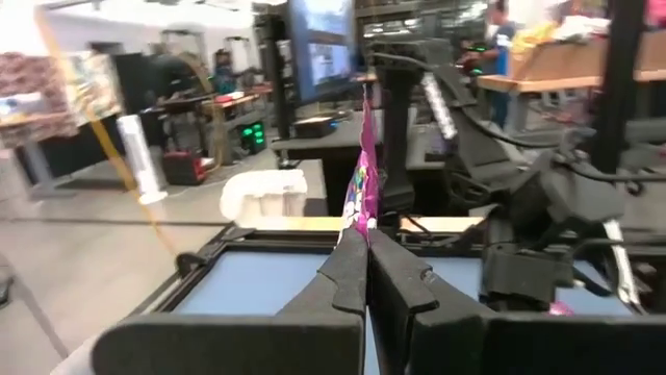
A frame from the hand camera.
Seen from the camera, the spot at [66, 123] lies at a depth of 3844 millimetres.
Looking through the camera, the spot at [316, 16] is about 1107 millimetres away.
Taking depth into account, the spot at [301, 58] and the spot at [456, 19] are 4075 millimetres apart.
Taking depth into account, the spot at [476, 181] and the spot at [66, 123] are 4826 millimetres apart.
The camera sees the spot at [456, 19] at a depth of 4281 millimetres.
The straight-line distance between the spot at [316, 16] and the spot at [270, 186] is 1023 millimetres.
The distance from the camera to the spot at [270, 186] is 1910 millimetres.
